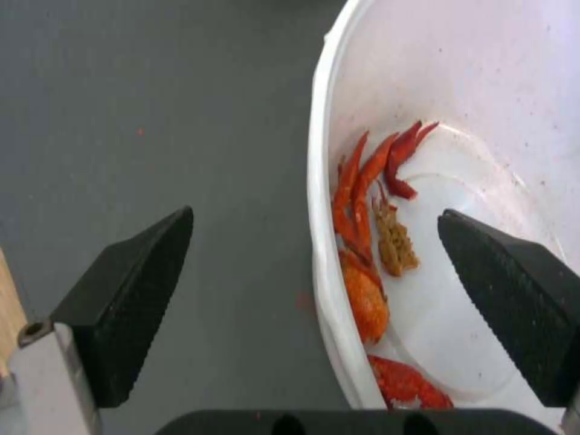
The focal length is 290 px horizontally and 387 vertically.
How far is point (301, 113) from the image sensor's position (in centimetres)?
21.1

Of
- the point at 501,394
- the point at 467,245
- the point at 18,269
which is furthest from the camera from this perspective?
the point at 501,394

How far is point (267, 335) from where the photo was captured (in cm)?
16.3

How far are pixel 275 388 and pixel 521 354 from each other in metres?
0.111

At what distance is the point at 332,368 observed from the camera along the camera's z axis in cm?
16.4

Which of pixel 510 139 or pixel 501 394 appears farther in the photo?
pixel 510 139

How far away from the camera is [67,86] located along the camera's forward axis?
0.184 metres

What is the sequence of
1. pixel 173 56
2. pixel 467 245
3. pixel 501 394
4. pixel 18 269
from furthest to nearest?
pixel 173 56, pixel 501 394, pixel 18 269, pixel 467 245

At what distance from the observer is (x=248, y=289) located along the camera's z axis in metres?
0.168

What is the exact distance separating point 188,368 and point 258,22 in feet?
0.632

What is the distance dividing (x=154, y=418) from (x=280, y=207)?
10.8cm

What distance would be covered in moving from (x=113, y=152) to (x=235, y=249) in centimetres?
8.7

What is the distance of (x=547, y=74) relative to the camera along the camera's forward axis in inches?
7.16

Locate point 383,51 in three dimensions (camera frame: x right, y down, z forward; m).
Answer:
(0.052, -0.070, 0.164)

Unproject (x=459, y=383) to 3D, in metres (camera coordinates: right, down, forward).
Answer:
(0.100, 0.075, 0.174)

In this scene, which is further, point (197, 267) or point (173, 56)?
point (173, 56)

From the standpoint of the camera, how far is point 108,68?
0.193m

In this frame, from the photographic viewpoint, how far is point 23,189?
16.1 cm

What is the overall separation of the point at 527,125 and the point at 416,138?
0.073m

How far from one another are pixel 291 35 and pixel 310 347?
177 mm

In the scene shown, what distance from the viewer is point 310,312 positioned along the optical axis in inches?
6.74

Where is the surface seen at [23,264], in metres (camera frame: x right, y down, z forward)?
(-0.139, 0.019, 0.150)

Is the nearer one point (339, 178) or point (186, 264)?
point (186, 264)
